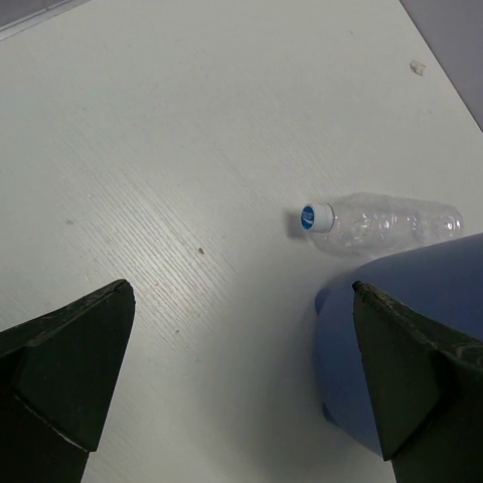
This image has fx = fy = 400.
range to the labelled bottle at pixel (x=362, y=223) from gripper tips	29cm
